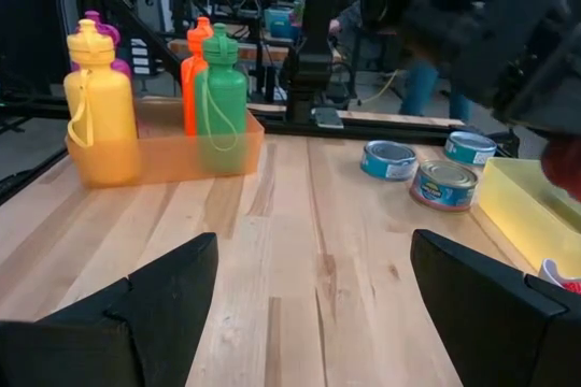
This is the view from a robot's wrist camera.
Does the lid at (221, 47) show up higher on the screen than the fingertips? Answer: Yes.
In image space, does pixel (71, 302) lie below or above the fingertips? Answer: Below.
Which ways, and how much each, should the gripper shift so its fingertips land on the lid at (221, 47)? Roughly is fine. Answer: 10 centimetres to the left; 7 centimetres up; 39 centimetres forward.
